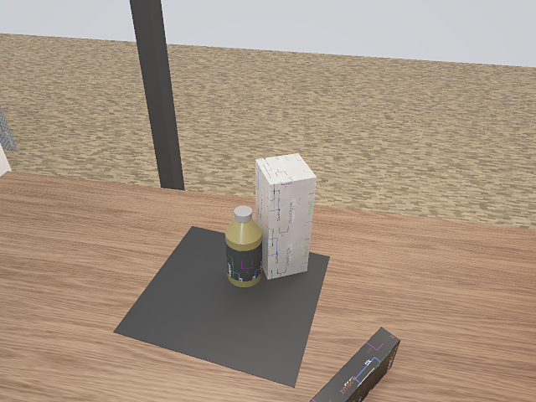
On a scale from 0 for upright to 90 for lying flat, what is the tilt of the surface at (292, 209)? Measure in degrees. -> Around 0 degrees.
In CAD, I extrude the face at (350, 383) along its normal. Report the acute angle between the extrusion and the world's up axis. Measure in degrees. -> Around 0 degrees.
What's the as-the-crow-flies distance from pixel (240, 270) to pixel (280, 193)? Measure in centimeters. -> Around 16 centimeters.
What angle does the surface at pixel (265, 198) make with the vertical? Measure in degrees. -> Around 0 degrees.
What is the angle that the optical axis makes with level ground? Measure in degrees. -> Around 36 degrees.
